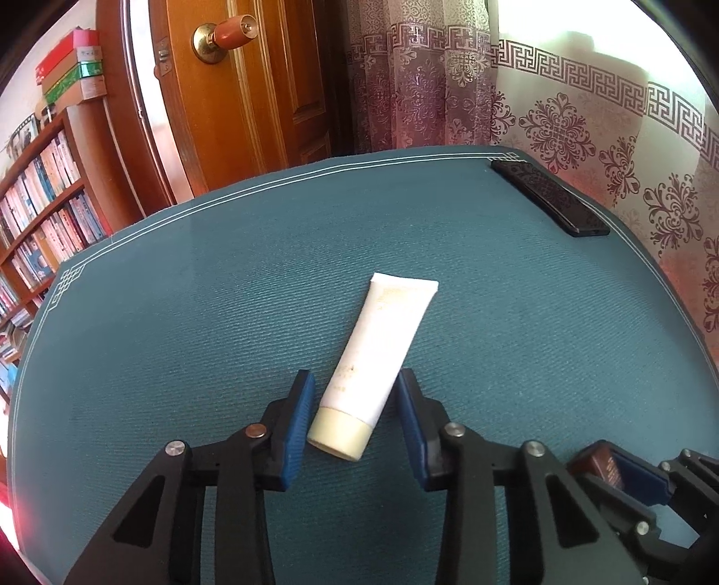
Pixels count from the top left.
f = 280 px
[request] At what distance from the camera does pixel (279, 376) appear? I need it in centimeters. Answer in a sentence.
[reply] The camera is separated from pixel (279, 376) by 13.4 cm.
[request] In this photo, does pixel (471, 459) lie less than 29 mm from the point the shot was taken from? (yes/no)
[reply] no
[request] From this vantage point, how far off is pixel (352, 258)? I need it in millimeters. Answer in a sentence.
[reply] The distance between the lens and pixel (352, 258) is 188 mm.
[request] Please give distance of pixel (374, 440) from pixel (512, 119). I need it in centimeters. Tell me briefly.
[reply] Straight-line distance, pixel (374, 440) to pixel (512, 119): 48.2 cm.
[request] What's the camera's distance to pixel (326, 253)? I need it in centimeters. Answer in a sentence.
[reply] The distance from the camera to pixel (326, 253) is 19.3 cm.
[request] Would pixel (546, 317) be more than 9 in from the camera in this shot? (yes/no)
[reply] no
